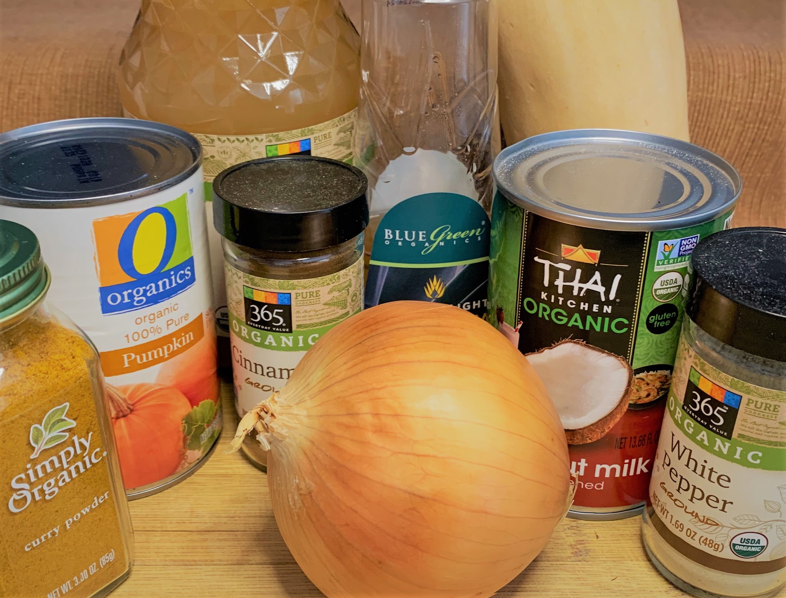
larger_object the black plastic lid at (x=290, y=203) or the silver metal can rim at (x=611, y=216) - The silver metal can rim
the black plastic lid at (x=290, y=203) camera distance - 352 mm
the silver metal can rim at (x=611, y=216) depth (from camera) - 328 mm
